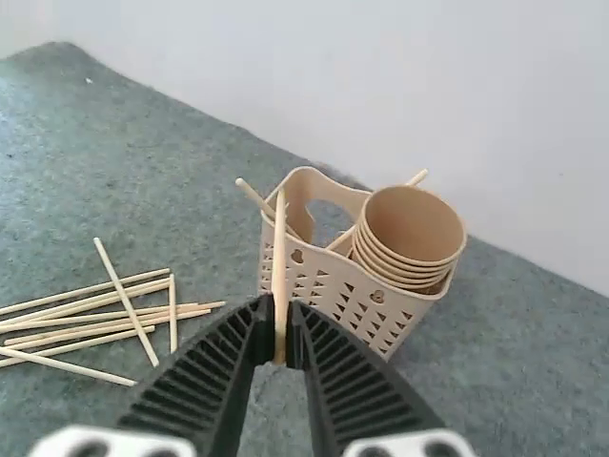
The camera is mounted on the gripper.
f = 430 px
Q: Now find how far the cups at (409, 233) is from the basket at (323, 286). Reply in plain English.
A: Around 8.2 cm, point to point.
Q: checking depth order, the spot at (184, 272) or the basket at (323, 286) nearer the camera? Reply in plain English.
A: The basket at (323, 286) is closer.
Q: Tell me the distance between the camera and the cups at (409, 233). Reply in plain English.
A: The cups at (409, 233) sit about 34.6 cm away.
Q: The spot at (180, 273) vs the spot at (77, 28): is the first one nearer the camera? Return a boolean.
A: true
